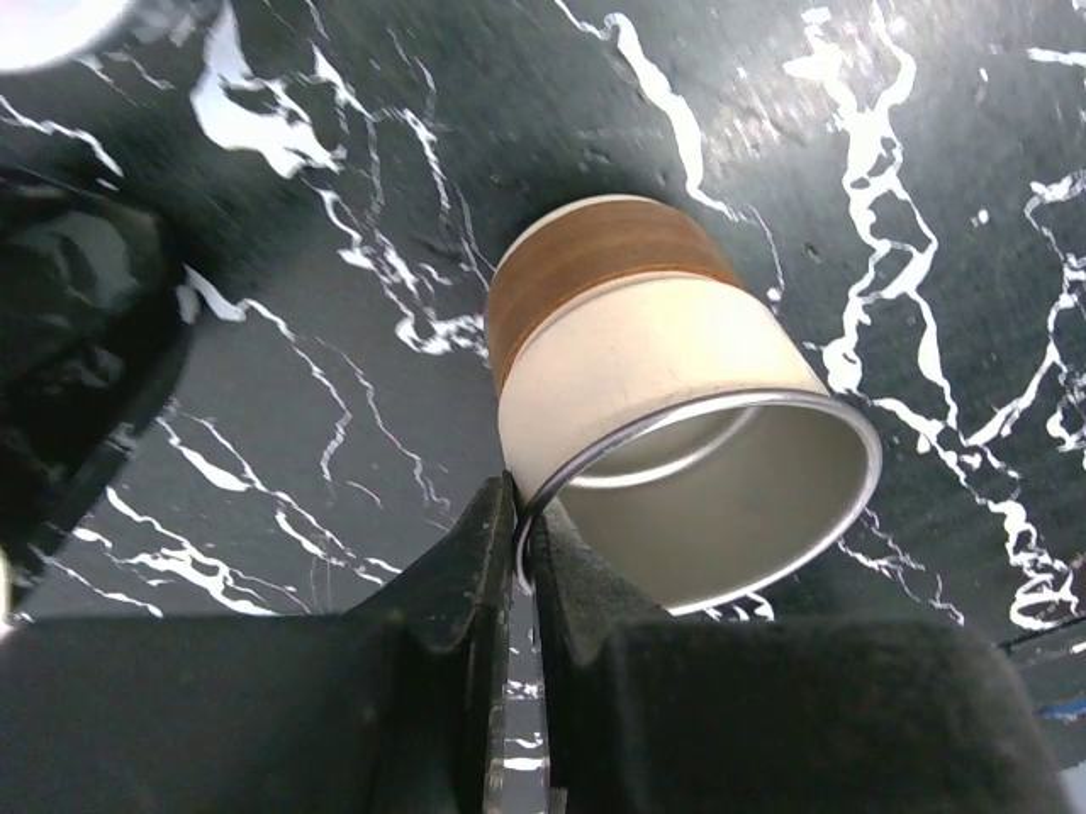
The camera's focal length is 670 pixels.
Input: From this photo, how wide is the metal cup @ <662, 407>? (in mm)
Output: 65
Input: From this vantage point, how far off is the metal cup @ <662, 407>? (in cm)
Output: 11.5
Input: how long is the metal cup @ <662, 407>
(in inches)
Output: 3.9
